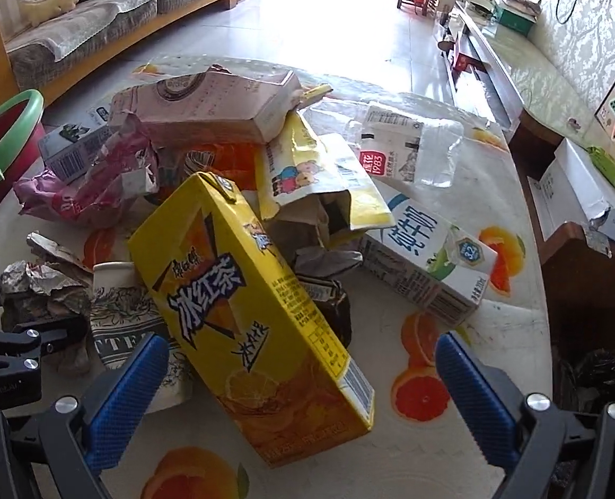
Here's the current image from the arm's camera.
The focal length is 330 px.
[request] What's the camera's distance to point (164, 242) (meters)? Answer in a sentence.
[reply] Point (164, 242) lies at roughly 0.134 m from the camera.
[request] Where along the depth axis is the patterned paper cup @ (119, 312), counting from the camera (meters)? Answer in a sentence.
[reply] In this image, the depth of the patterned paper cup @ (119, 312) is roughly 0.141 m.
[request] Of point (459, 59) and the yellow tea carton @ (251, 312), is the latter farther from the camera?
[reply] No
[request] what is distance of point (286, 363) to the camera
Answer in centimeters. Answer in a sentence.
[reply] The distance between the lens and point (286, 363) is 12.3 cm.
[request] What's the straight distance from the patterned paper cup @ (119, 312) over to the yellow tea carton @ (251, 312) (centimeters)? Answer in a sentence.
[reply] Measured point to point, the patterned paper cup @ (119, 312) and the yellow tea carton @ (251, 312) are 7.4 cm apart.
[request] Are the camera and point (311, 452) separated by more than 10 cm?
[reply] Yes
